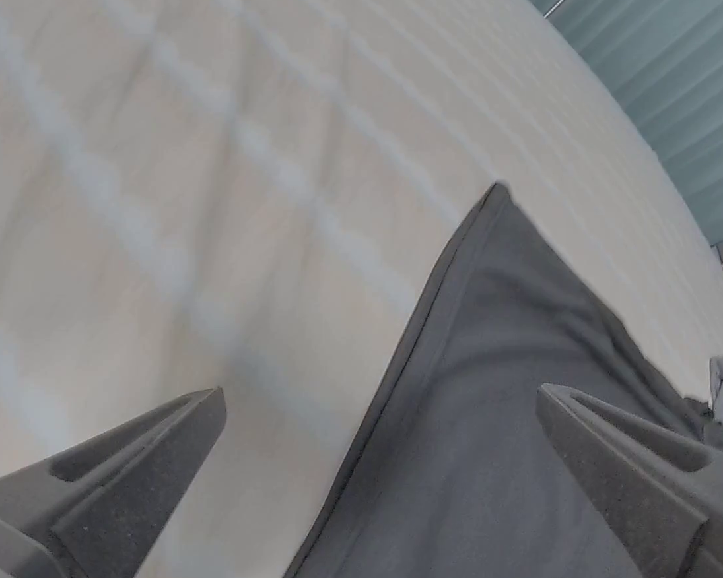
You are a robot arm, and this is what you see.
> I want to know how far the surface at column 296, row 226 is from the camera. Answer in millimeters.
166
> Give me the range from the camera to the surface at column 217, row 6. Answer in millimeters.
180
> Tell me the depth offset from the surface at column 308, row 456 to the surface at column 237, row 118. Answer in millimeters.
25
